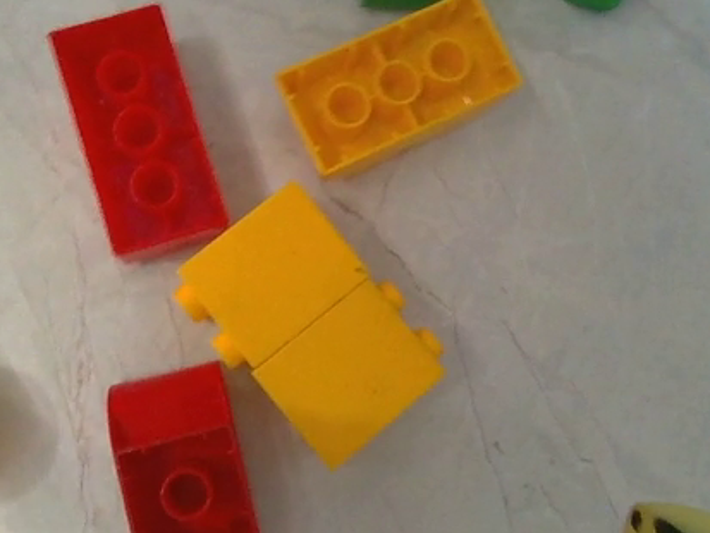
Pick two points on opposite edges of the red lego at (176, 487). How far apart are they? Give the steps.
Real span ≈ 3.2 cm
Opposite edges: (124, 500), (245, 472)
Span in pixels = √((245 − 124)² + (500 − 472)²) = 124 px
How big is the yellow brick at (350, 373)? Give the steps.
Real span ≈ 3.8 cm
Opposite edges: (291, 422), (408, 326)
Span in pixels = √((408 − 291)² + (422 − 326)²) = 151 px
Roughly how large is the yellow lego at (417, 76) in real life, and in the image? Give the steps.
Real span ≈ 6.3 cm
Opposite edges: (300, 130), (500, 39)
Span in pixels = √((500 − 300)² + (130 − 39)²) = 220 px
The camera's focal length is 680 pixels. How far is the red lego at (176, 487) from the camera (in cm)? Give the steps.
Depth = focal length × real span ÷ span in pixels = 680 × 3.2 ÷ 124 = 17.5 cm
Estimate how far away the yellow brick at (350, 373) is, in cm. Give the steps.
Depth = focal length × real span ÷ span in pixels = 680 × 3.8 ÷ 151 = 17.1 cm
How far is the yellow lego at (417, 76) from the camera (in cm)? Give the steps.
Depth = focal length × real span ÷ span in pixels = 680 × 6.3 ÷ 220 = 19.5 cm
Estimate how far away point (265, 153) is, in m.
0.205
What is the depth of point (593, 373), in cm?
20.6
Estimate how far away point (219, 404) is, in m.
0.177
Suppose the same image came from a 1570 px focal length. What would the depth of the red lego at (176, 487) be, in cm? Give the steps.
Depth = focal length × real span ÷ span in pixels = 1570 × 3.2 ÷ 124 = 40.5 cm
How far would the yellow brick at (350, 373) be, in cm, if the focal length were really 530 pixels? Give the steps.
Depth = focal length × real span ÷ span in pixels = 530 × 3.8 ÷ 151 = 13.3 cm
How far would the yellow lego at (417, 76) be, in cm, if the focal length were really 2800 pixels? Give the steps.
Depth = focal length × real span ÷ span in pixels = 2800 × 6.3 ÷ 220 = 80.2 cm
